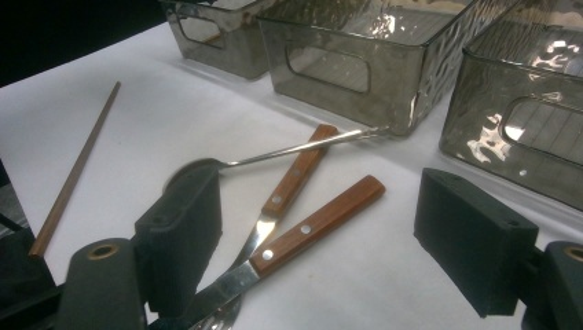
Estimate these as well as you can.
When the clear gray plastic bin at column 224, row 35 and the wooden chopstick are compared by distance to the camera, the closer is the wooden chopstick.
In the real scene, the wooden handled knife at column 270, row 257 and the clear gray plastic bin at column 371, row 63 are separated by 14.8 centimeters, point to point.
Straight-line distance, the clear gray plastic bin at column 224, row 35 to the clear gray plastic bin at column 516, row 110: 26.8 centimeters.
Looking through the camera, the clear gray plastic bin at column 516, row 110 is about 16.4 centimeters away.
